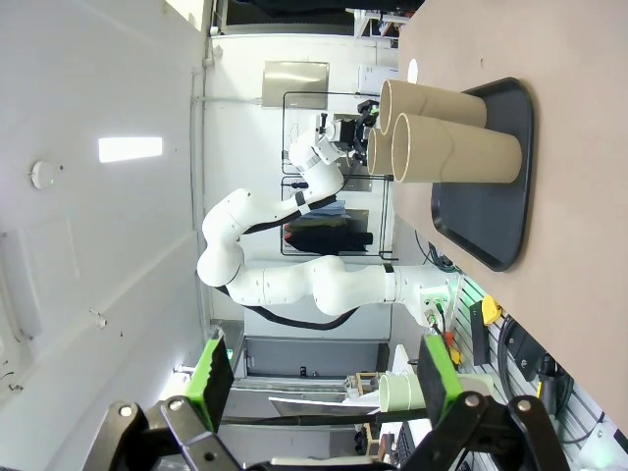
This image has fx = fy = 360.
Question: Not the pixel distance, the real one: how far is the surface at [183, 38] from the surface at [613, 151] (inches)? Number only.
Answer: 179.6

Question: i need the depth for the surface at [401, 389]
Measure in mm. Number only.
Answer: 672

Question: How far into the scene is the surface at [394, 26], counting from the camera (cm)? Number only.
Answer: 305.4

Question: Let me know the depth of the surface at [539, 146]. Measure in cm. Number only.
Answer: 35.8

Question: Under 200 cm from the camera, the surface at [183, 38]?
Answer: no

